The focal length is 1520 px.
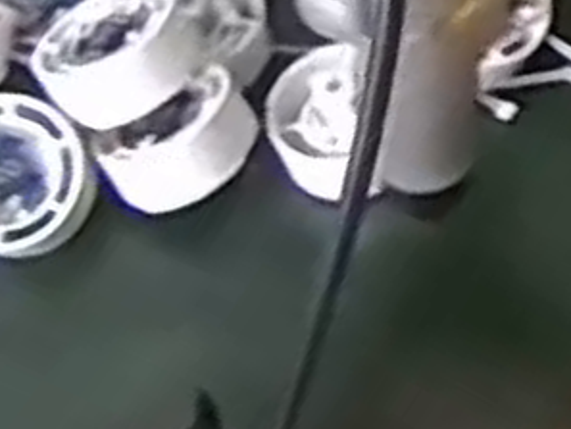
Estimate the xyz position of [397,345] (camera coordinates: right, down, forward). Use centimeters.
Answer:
(4.0, 4.6, 53.8)

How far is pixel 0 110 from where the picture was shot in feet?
1.765

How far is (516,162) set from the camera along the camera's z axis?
1.821ft

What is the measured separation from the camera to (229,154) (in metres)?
0.531

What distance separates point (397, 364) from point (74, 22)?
0.557 feet

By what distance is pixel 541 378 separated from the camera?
0.541 m

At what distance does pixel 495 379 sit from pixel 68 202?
0.162 metres

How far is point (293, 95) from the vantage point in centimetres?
56.3

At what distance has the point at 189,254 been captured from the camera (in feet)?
1.802

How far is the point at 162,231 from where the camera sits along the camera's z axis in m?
0.548

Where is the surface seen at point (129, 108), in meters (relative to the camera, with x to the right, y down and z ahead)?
(-0.054, -0.037, 0.530)

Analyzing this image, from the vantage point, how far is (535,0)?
55.0 centimetres

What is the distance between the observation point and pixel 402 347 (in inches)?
21.21

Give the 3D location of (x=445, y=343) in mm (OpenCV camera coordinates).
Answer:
(57, 46, 541)

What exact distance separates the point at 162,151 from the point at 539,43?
0.467 feet

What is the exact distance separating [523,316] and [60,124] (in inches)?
7.01

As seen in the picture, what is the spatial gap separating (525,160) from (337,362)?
10.2 centimetres

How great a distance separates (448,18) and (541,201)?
8.42 inches
